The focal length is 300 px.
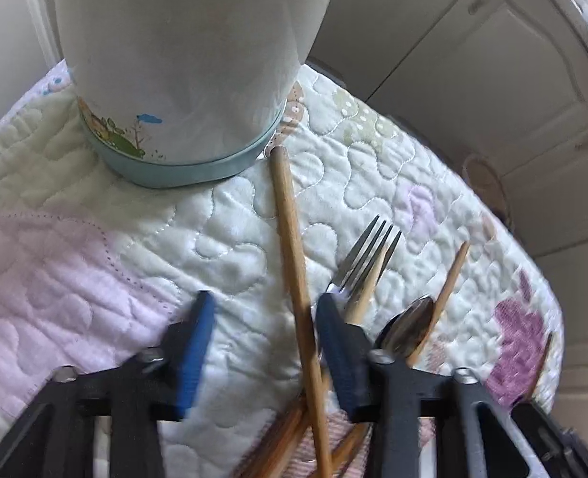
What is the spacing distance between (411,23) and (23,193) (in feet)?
2.394

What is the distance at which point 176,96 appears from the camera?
0.076 metres

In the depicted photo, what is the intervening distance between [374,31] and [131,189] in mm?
693

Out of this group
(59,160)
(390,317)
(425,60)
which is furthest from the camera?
(425,60)

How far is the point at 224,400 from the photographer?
113 millimetres

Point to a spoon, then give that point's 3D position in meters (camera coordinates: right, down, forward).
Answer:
(412, 325), at (0.059, 0.043, 0.135)

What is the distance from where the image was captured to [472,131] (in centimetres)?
66.7

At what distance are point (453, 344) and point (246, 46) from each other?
0.652 feet

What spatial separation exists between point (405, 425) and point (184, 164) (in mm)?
116

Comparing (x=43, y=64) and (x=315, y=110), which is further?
(x=43, y=64)

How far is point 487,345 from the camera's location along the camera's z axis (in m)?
0.182

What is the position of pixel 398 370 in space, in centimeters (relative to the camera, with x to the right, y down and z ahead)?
(3.0, 3.6, 7.3)

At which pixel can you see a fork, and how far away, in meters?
(368, 253), 0.153 meters

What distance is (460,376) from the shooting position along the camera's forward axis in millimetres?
68

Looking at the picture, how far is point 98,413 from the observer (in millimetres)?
59

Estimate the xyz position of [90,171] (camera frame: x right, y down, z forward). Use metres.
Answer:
(-0.097, -0.032, 0.115)

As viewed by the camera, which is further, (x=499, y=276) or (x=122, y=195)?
(x=499, y=276)

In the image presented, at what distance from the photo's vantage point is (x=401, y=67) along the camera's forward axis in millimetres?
615

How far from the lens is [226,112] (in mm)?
93
